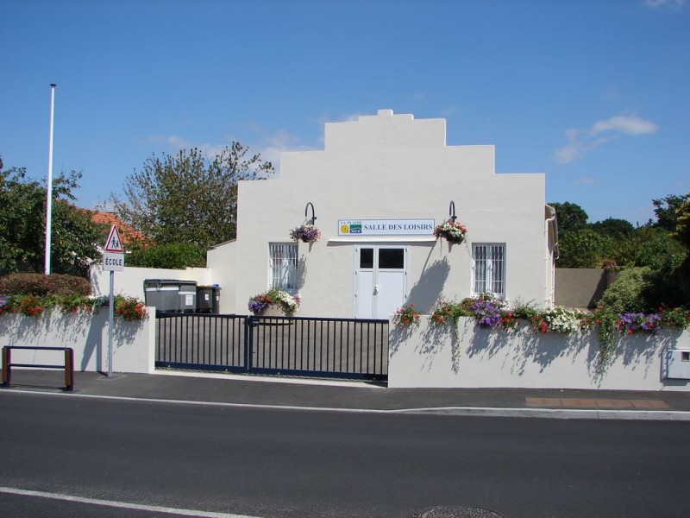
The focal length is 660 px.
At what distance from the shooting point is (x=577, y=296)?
33.2 m

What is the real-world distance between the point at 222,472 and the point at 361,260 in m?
13.5

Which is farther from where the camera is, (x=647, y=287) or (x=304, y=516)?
(x=647, y=287)

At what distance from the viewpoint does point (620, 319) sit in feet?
36.9

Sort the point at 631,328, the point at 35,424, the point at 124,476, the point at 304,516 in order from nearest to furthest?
the point at 304,516
the point at 124,476
the point at 35,424
the point at 631,328

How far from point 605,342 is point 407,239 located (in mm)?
8786

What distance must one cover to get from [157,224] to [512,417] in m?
26.3

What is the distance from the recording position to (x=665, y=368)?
36.2 ft

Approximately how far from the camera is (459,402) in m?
10.6

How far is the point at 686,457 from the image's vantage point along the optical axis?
7195mm

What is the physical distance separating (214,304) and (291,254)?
4.29 metres

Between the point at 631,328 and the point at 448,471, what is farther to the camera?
the point at 631,328

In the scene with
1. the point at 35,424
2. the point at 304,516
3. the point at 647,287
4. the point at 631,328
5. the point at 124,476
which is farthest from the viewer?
the point at 647,287

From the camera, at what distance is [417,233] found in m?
19.4

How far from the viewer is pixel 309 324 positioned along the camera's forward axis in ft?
43.1

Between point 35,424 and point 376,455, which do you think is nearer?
point 376,455

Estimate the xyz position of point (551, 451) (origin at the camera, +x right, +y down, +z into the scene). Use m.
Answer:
(2.40, 2.23, 7.61)

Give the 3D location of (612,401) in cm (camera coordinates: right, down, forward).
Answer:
(423, 226, 1037)

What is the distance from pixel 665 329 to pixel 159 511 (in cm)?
896

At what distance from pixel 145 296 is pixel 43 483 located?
15.8 metres

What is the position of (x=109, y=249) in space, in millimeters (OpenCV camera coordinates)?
(-4654, -196, 12992)

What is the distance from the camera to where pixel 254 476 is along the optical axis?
21.6 feet

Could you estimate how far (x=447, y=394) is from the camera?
37.2 ft
